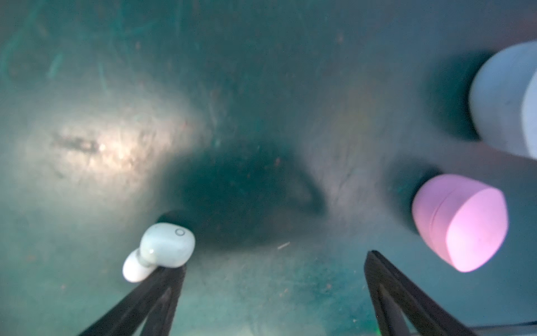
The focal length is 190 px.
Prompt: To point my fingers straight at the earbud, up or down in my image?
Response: up

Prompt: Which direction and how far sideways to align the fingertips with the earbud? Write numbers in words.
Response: five centimetres left

